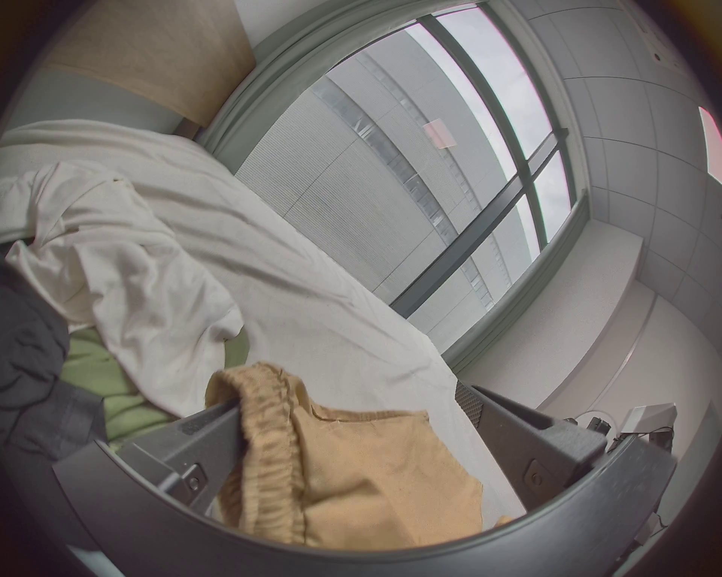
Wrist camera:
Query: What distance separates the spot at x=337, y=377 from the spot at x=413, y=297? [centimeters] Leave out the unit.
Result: 117.5
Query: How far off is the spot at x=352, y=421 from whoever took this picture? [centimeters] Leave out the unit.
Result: 23.2
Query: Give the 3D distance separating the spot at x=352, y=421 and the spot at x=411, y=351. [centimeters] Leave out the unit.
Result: 56.5
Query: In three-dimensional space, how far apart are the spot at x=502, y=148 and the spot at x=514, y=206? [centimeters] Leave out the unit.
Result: 47.2
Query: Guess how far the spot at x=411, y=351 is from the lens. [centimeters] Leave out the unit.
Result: 75.0
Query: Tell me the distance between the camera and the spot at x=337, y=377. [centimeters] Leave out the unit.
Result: 28.8
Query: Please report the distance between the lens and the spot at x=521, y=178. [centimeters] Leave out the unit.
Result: 117.9
